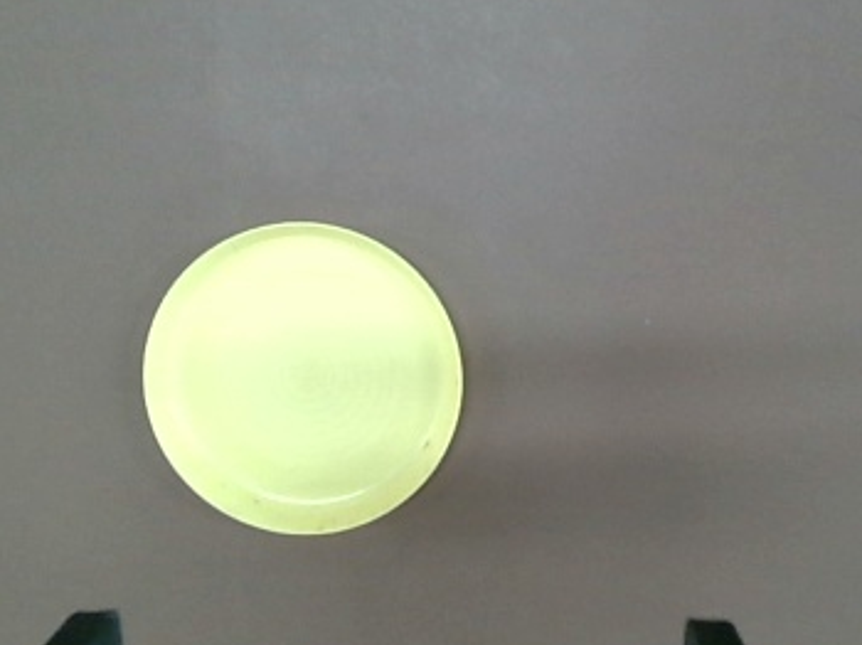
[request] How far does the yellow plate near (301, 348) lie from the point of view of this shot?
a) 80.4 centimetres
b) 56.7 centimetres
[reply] b) 56.7 centimetres
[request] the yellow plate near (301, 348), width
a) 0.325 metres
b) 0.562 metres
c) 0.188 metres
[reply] c) 0.188 metres
